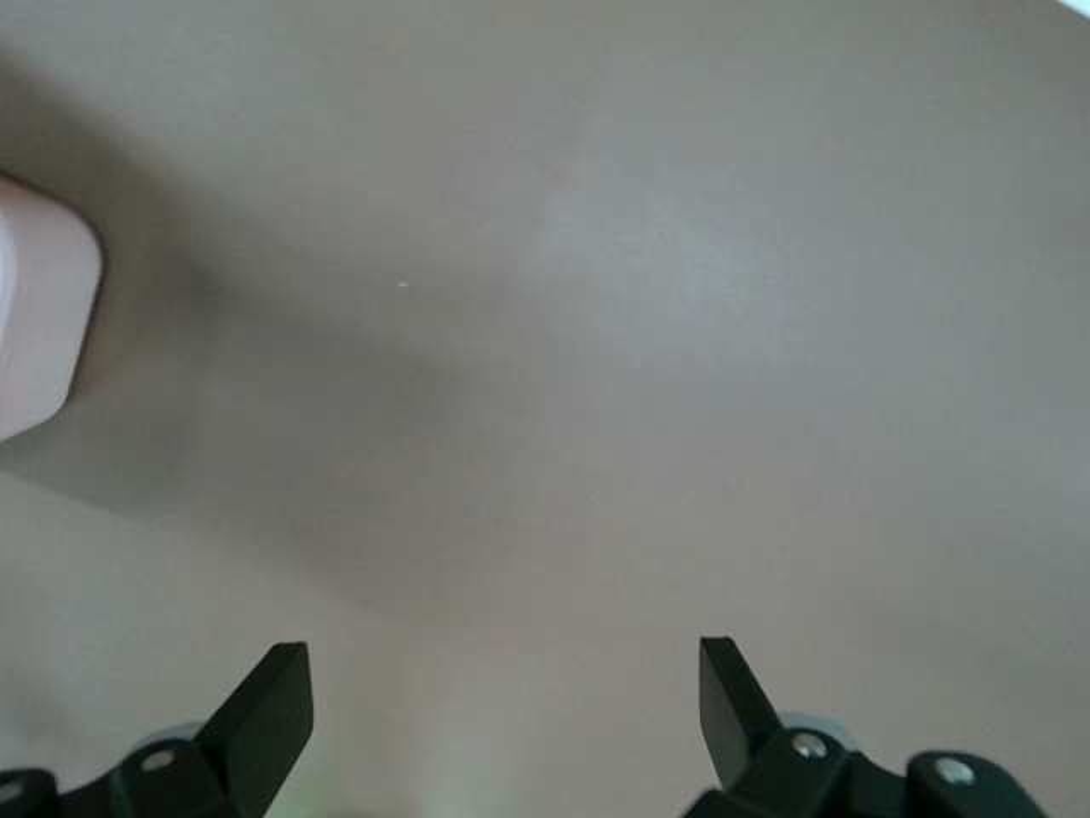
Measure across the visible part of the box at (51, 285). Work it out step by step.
Physical size ≈ 17.7 cm
Opposite edges: (51, 198), (51, 416)
Apparent size = 416 − 198 = 218 px
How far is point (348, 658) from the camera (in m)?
0.632
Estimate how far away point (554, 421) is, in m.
0.576
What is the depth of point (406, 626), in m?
0.623
